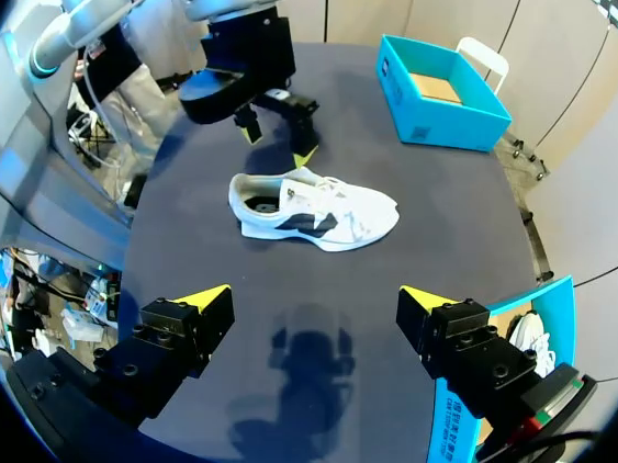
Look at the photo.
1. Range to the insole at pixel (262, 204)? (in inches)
Approx. 15.8in
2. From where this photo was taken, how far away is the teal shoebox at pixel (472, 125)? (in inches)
Approx. 17.6in
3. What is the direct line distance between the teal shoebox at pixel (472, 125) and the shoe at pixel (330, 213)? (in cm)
Approx. 42.5cm
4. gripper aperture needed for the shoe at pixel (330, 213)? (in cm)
Approx. 11.1cm
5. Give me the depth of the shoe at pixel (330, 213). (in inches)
Approx. 14.0in
